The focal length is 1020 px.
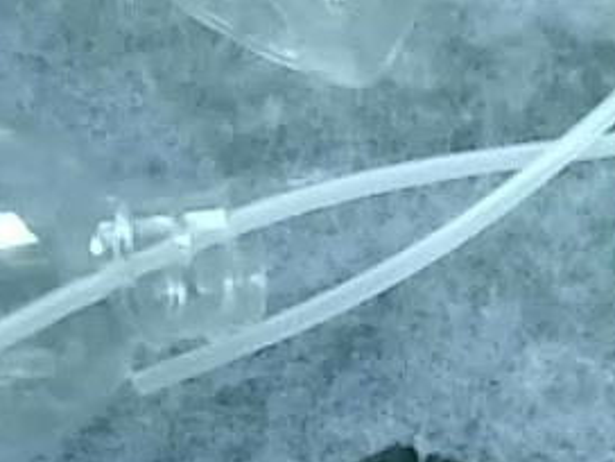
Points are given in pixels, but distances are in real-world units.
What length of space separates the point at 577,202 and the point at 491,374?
27mm

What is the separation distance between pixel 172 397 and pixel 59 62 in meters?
0.051

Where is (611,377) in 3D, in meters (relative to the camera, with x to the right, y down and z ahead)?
(0.041, 0.020, 0.132)

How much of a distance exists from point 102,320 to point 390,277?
0.129 feet

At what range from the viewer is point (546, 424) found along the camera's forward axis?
0.434ft

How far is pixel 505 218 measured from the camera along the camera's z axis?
0.139 metres

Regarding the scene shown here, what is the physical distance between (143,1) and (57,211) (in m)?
0.033

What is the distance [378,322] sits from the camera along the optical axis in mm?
139

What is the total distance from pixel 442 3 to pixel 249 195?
3.9 centimetres

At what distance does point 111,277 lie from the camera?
147 millimetres

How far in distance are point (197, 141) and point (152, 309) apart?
24mm

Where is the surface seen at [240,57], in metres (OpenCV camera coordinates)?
(-0.009, -0.025, 0.151)

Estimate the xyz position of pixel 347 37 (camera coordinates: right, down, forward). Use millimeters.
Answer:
(6, -28, 148)

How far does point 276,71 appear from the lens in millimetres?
150

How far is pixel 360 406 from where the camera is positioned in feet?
0.451

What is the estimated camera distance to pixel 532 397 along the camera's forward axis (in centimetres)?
13.3

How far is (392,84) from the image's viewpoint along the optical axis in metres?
0.146

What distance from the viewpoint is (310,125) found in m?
0.147
